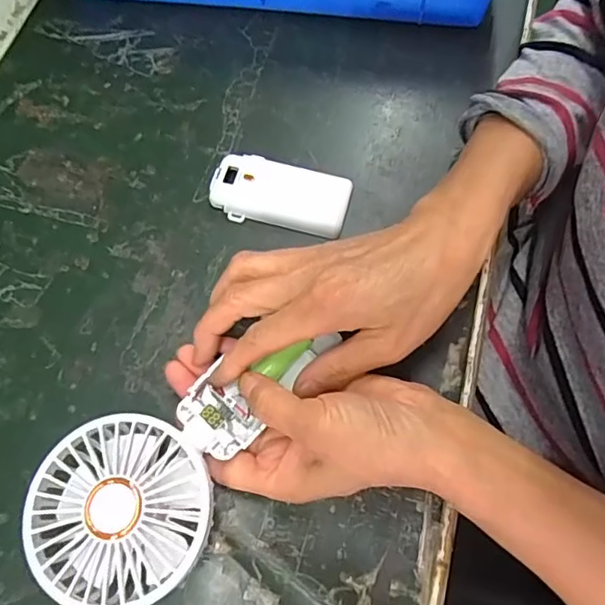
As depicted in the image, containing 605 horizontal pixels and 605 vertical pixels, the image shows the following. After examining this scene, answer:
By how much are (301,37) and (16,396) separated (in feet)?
1.103

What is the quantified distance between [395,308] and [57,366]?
8.26 inches

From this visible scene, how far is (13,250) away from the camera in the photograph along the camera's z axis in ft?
1.179

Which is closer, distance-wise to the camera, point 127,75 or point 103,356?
point 103,356

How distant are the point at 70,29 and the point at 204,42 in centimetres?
11.4

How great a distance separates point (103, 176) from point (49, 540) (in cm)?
24.0

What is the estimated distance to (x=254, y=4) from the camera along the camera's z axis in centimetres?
42.6

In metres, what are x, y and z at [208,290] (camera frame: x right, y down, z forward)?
(-0.061, -0.008, 0.346)

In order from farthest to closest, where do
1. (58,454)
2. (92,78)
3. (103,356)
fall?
1. (92,78)
2. (103,356)
3. (58,454)

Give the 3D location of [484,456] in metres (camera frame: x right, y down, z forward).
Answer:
(0.086, 0.072, 0.262)

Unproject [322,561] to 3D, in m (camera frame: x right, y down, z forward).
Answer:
(0.010, 0.135, 0.289)

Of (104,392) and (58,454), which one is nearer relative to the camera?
(58,454)

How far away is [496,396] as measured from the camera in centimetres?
40.0

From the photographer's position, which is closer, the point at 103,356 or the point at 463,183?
the point at 463,183

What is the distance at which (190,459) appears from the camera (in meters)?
0.262

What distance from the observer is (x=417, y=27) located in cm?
42.1

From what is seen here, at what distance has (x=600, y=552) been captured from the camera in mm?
262

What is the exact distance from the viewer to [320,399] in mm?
260

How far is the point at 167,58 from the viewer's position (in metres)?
0.419

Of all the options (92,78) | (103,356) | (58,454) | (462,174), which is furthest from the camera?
(92,78)

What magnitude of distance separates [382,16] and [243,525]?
0.380 meters

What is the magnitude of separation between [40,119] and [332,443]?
1.082 ft

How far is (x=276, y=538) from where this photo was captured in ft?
0.961
